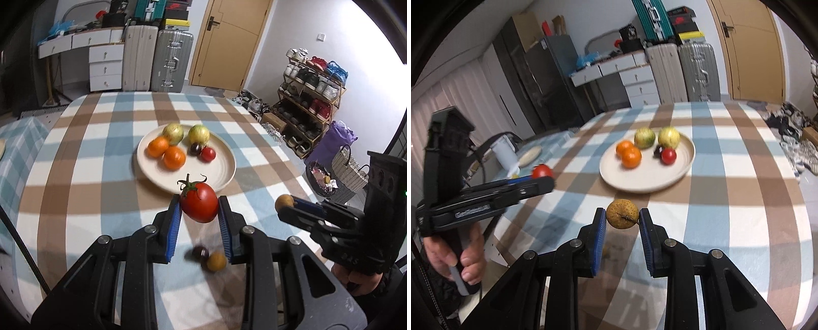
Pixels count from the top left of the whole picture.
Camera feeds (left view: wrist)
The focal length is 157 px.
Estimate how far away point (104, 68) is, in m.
1.356
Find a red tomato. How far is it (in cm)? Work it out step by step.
Pixel: (200, 205)
Endpoints: (180, 200), (216, 196)
Apparent span = sqrt((216 - 180)^2 + (200 - 196)^2) = 36 px
True span ≈ 2.6 cm
Distance from the camera = focal length * true span / apparent span = 157 * 2.6 / 36 = 11.3 cm
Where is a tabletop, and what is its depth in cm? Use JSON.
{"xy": [76, 193], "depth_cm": 23.2}
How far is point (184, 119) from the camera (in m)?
0.503
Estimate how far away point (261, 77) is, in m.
2.368
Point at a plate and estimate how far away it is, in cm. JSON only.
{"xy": [224, 175], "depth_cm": 34.6}
